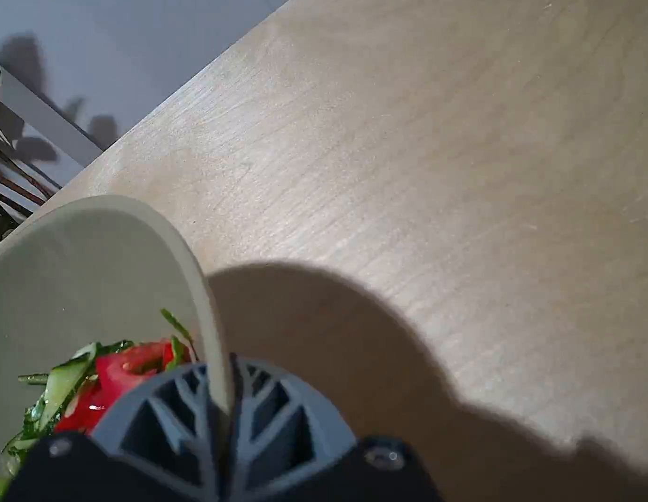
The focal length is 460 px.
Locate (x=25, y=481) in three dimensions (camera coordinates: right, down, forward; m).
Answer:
(-0.043, 0.035, 0.059)

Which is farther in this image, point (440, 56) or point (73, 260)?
point (440, 56)

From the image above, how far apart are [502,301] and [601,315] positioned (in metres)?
0.03

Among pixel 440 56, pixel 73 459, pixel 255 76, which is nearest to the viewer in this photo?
pixel 73 459

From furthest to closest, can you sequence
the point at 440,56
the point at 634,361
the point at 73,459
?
the point at 440,56, the point at 634,361, the point at 73,459

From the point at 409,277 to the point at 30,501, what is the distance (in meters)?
0.16

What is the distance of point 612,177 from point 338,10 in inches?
9.17

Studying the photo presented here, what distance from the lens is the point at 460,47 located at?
0.24m

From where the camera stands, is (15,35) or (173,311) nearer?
(173,311)

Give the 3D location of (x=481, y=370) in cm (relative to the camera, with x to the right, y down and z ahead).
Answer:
(5.3, 3.9, 15.9)

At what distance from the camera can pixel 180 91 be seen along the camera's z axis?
0.40 m

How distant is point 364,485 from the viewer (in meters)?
0.07

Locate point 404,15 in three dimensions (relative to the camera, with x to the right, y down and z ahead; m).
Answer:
(0.053, -0.144, 0.279)

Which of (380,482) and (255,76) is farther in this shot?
(255,76)

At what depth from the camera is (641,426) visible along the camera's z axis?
12.8 centimetres

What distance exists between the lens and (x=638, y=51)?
0.607 feet

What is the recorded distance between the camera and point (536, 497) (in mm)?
133

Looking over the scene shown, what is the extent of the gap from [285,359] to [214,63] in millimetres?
295

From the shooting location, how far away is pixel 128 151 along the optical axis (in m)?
0.39

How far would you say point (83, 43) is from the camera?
1283 mm

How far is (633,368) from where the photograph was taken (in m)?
0.14

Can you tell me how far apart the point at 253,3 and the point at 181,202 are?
1.29 meters

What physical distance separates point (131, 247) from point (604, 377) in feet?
0.52
